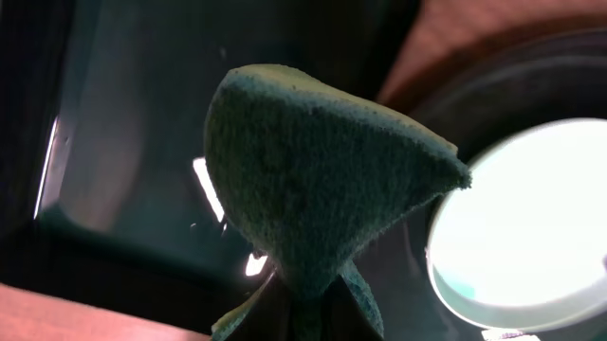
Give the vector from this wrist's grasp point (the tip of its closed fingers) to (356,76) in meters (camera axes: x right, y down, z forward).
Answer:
(0.034, -0.097, 0.110)

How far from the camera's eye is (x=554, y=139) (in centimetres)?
23.1

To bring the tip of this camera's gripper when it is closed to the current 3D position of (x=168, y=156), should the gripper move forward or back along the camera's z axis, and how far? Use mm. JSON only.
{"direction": "forward", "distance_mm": 118}

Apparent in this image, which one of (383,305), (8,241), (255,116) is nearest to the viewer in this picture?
(255,116)

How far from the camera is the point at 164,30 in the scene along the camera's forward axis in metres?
0.186

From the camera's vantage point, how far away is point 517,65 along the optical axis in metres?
0.209

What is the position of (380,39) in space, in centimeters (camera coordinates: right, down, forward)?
(4.9, -8.6, 19.9)

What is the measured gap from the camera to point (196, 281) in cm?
25.0

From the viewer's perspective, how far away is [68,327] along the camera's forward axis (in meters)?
0.257

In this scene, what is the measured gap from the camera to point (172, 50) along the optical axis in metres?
0.190

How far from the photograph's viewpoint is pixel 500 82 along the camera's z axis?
21.2 centimetres

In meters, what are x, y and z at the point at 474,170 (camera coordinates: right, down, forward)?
(0.129, 0.000, 0.235)

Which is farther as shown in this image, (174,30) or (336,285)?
(174,30)

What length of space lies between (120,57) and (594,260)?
0.411 m

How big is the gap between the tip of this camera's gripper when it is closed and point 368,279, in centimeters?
18.7

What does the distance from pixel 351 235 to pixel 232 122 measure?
3.7cm

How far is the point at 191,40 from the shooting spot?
0.189m

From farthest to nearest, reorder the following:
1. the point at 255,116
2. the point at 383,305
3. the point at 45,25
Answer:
the point at 383,305 > the point at 45,25 > the point at 255,116

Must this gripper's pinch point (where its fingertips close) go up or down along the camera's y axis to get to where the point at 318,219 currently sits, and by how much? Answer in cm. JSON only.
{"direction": "up", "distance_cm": 2.3}

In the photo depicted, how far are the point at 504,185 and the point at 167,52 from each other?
26.2 centimetres

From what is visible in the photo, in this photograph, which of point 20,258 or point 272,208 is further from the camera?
point 20,258

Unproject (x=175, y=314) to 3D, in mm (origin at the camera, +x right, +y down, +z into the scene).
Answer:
(-97, 106, 228)

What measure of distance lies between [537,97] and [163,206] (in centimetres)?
28.2

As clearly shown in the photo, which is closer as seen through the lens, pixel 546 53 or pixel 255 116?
pixel 255 116

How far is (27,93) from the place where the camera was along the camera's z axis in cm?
17.3

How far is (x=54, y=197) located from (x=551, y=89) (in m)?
0.362

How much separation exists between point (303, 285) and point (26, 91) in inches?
7.76
